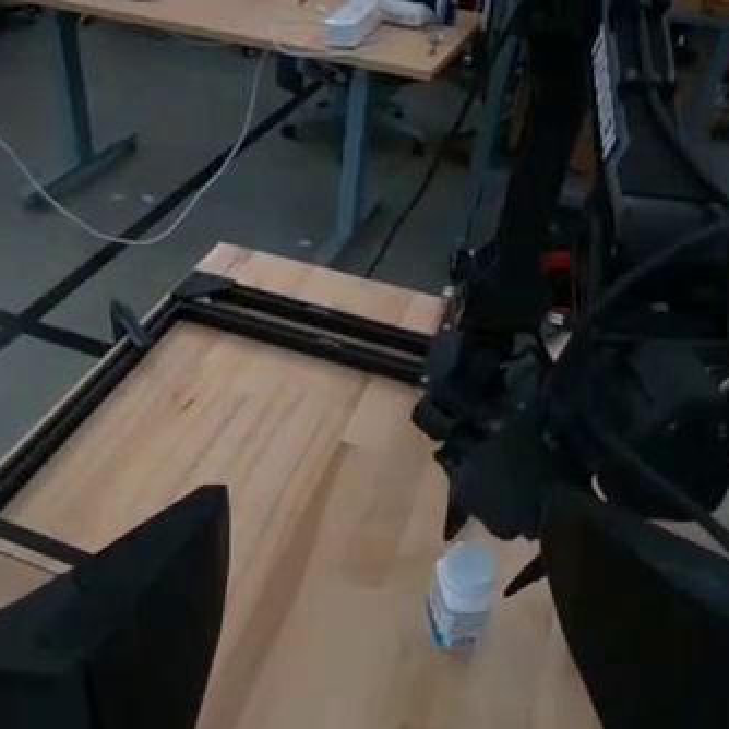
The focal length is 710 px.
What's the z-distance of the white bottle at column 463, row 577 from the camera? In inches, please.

The camera is 20.4 inches from the white bottle at column 463, row 577.

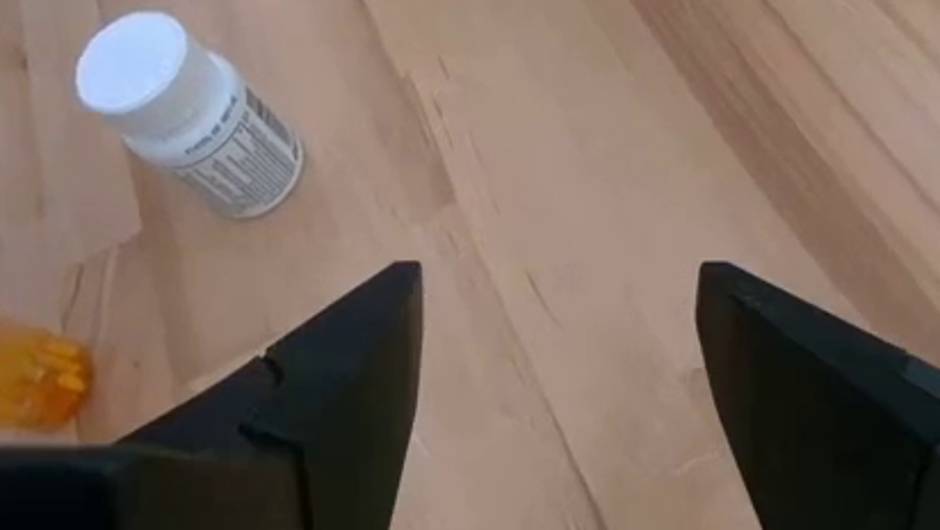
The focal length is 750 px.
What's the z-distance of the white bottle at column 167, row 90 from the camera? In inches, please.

The camera is 10.2 inches from the white bottle at column 167, row 90.

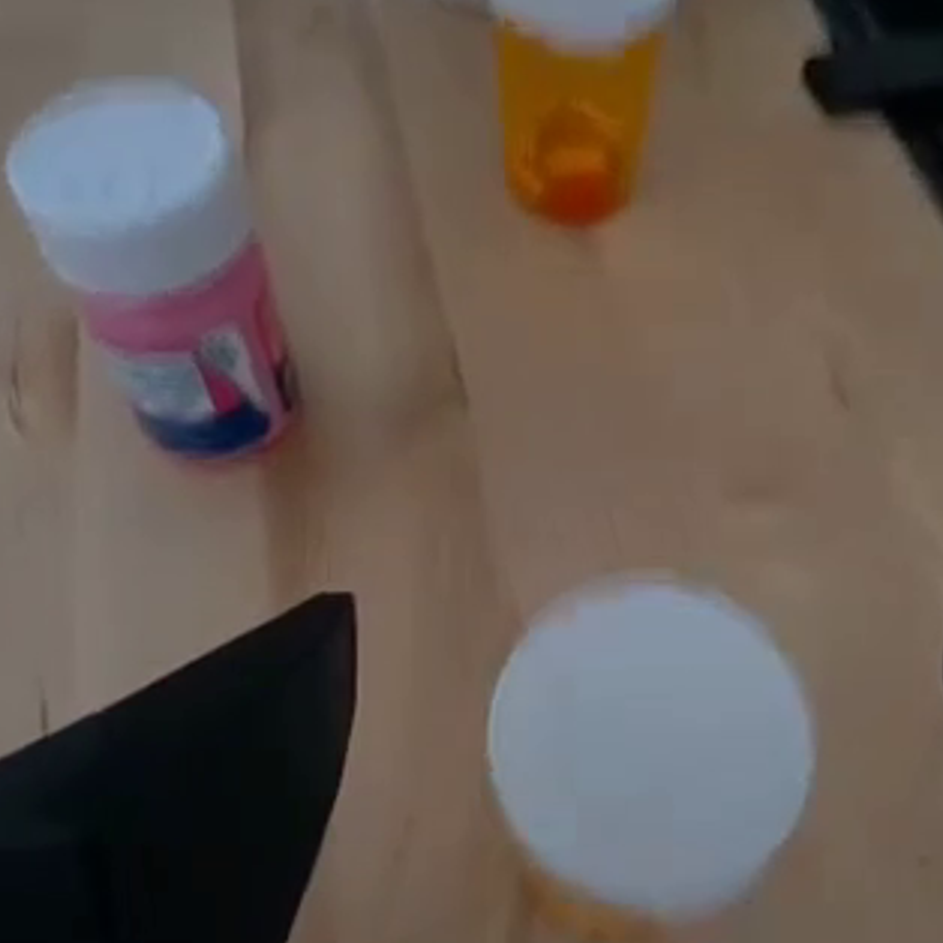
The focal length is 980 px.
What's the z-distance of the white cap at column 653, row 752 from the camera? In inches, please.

The camera is 5.1 inches from the white cap at column 653, row 752.

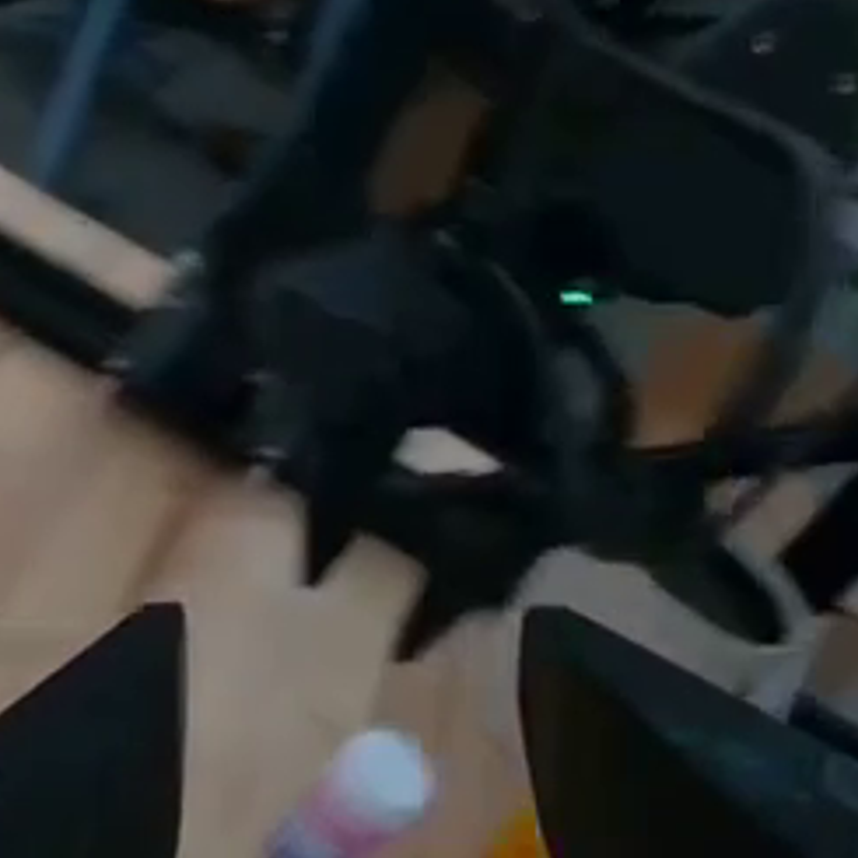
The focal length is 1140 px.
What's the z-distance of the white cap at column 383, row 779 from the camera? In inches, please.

The camera is 17.6 inches from the white cap at column 383, row 779.

